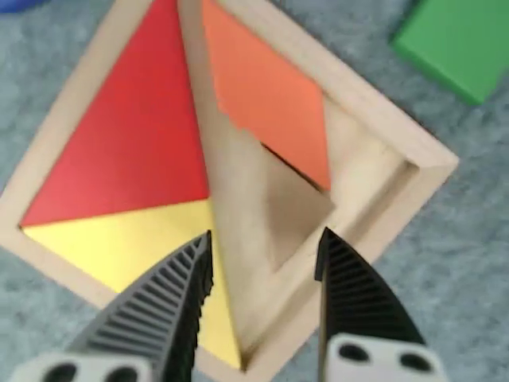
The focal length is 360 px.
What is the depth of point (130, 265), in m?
0.13
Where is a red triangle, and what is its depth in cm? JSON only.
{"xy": [127, 152], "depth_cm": 12.4}
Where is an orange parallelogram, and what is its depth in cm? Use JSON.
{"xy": [266, 104], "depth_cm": 12.2}
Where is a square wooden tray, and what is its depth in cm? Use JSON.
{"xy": [386, 127], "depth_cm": 12.2}
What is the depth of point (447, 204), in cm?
13.0
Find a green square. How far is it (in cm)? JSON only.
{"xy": [456, 40], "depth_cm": 11.1}
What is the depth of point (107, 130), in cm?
12.3
